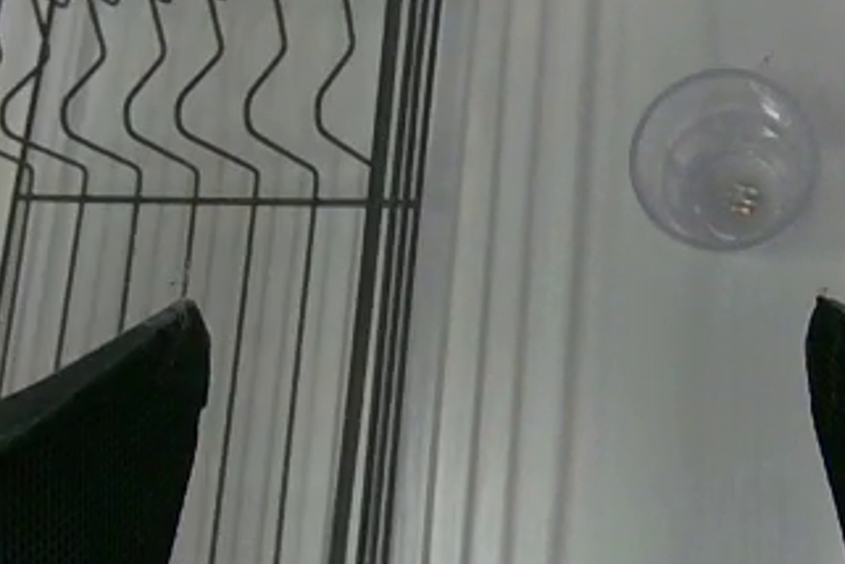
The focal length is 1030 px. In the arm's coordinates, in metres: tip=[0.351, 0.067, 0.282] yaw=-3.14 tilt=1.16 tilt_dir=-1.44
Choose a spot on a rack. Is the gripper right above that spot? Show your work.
Rack: pixel (167, 77)
Where the gripper would land: (713, 417)
Offset right in the image ≈ -0.253 m
Offset up in the image ≈ 0.165 m
Image right, in the arm's axes = (cos(yaw), sin(yaw)) = (cos(-3.14), sin(-3.14)) = (-1.000, -0.002)
Image up, in the arm's axes = (-sin(yaw), cos(yaw)) = (0.002, -1.000)
Move = offset right * image right + offset up * image up = -0.253 * (-1.000, -0.002) + 0.165 * (0.002, -1.000) = (0.253, -0.164) m
New position = tip + move = (0.351, 0.067) + (0.253, -0.164) = (0.604, -0.097) m
Distance to move = sqrt(0.253^2 + (-0.164)^2) = 0.302 m
Lined up (within 0.02 m)? 0.302 >= 0.02, so no
